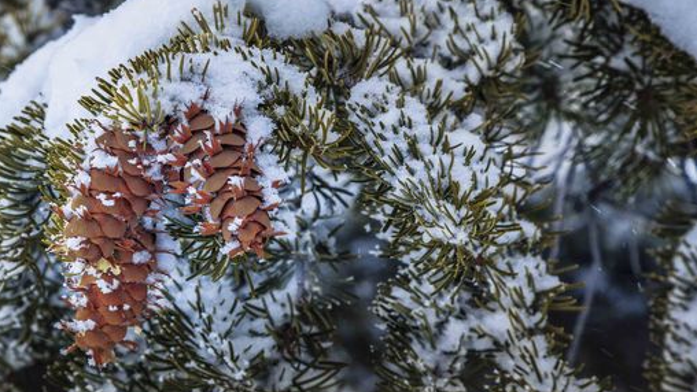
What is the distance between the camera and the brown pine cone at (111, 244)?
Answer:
Estimated at 0.338 m.
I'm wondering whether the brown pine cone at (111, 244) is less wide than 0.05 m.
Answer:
yes
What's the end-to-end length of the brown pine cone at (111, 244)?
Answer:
Somewhere around 0.070 m.
